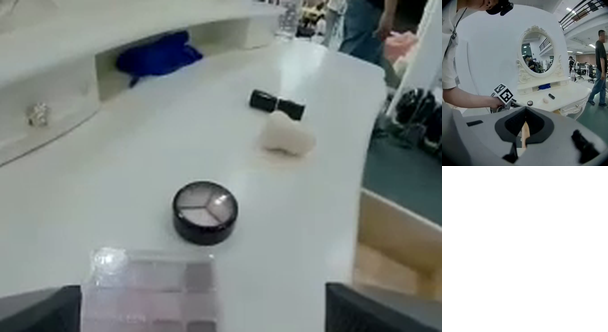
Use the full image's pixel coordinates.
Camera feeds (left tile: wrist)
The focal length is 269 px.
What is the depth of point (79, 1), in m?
0.324
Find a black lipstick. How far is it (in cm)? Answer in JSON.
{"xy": [276, 102], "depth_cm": 34.8}
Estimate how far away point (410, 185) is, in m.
1.530
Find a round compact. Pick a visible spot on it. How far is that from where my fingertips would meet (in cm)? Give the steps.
Where the fingertips would meet: at (226, 280), depth ≈ 11.0 cm
Round compact: at (203, 212), depth ≈ 19.2 cm
Forward = object depth - fingertip depth = 19.2 - 11.0 = 8.2 cm
Right of the fingertips ≈ -1.1 cm
Down from the fingertips ≈ -1.3 cm
Total distance = sqrt(forward^2 + right^2 + down^2) = sqrt(8.2^2 + (-1.1)^2 + (-1.3)^2) = 8.4 cm
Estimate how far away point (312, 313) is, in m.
0.156
